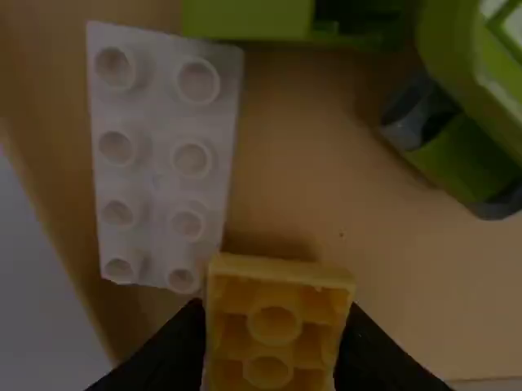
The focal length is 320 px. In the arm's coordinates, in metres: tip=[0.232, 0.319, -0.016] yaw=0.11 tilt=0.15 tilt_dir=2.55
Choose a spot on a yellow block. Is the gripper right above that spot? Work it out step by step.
Yellow block: pixel (276, 323)
Going straight down, the gripper lands at: (269, 313)
Offset right in the image ≈ 0.005 m
Offset up in the image ≈ 0.016 m (as if seen from straight overhead; perspective puts the point's pixel below the landing spot)
Image right, in the arm's axes = (cos(yaw), sin(yaw)) = (cos(0.11), sin(0.11)) = (0.994, 0.110)
Image up, in the arm's axes = (-sin(yaw), cos(yaw)) = (-0.110, 0.994)
Move = offset right · image right + offset up · image up = 0.005 · (0.994, 0.110) + 0.016 · (-0.110, 0.994) = (0.003, 0.016) m
New position = tip + move = (0.232, 0.319) + (0.003, 0.016) = (0.235, 0.335) m
Distance to move = √(0.003² + 0.016²) = 0.016 m
Lined up (within 0.02 m)? 0.016 < 0.02, so yes
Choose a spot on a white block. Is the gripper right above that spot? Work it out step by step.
White block: pixel (160, 159)
Going straight down, the gripper lands at: (269, 313)
Offset right in the image ≈ -0.025 m
Offset up in the image ≈ 0.048 m
Image right, in the arm's axes = (cos(yaw), sin(yaw)) = (cos(0.11), sin(0.11)) = (0.994, 0.110)
Image up, in the arm's axes = (-sin(yaw), cos(yaw)) = (-0.110, 0.994)
Move = offset right · image right + offset up · image up = -0.025 · (0.994, 0.110) + 0.048 · (-0.110, 0.994) = (-0.030, 0.045) m
New position = tip + move = (0.232, 0.319) + (-0.030, 0.045) = (0.202, 0.364) m
Distance to move = √((-0.030)² + 0.045²) = 0.054 m
Lined up (within 0.02 m)? 0.054 ≥ 0.02, so no
